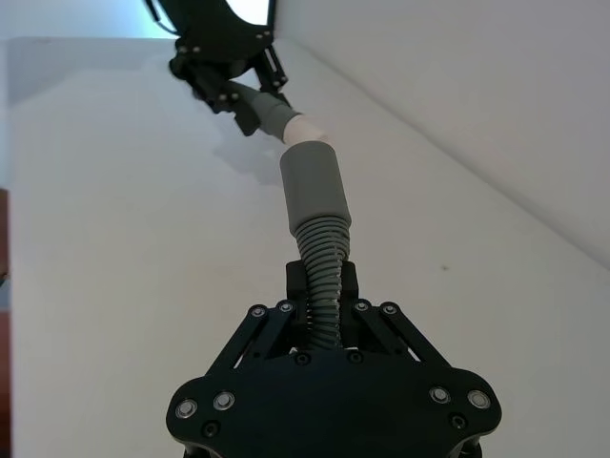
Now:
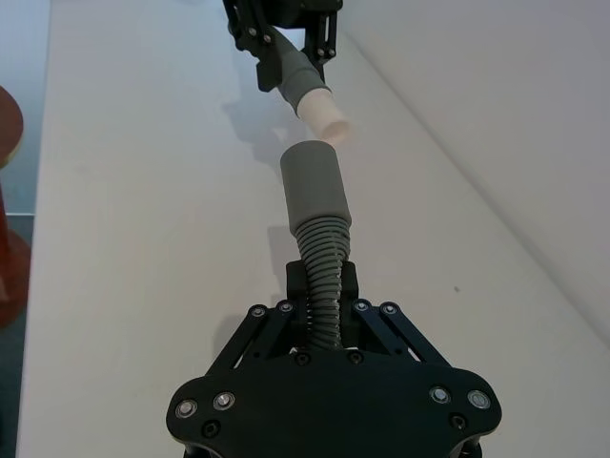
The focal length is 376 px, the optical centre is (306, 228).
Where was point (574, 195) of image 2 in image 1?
[540, 142]
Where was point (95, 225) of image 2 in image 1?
[60, 307]
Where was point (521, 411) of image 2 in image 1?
[524, 378]
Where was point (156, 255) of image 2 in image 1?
[121, 319]
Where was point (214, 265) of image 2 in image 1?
[180, 314]
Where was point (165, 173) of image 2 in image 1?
[123, 238]
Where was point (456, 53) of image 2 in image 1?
[392, 39]
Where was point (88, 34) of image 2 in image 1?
[36, 128]
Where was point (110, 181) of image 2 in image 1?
[70, 261]
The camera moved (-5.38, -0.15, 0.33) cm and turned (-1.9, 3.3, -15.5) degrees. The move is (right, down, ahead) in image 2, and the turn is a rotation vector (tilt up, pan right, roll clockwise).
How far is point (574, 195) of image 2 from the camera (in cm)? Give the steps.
Match in image 1: (540, 142)
Lens distortion: small
Without the rotation = (540, 142) rotated by (1.9, -3.3, 15.5) degrees = (528, 193)
Parallax in x = 528 - 574 = -46 px
Pixels from centre = 528 - 306 = 222 px
Depth = (focal length * move right - pixels from centre * move ahead) / parallax = (376 * (-5.38) - 222 * 0.33) / (-46) = (-2022.88 - 73.26) / (-46) = -2096.14 / (-46) = 45.6 cm
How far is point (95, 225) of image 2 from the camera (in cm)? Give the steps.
Match in image 1: (60, 307)
Lens distortion: small
Without the rotation = (60, 307) rotated by (1.9, -3.3, 15.5) degrees = (18, 223)
Parallax in x = 18 - 95 = -77 px
Pixels from centre = 18 - 306 = -288 px
Depth = (focal length * move right - pixels from centre * move ahead) / parallax = (376 * (-5.38) - (-288) * 0.33) / (-77) = (-2022.88 - (-95.04)) / (-77) = -1927.84 / (-77) = 25.0 cm
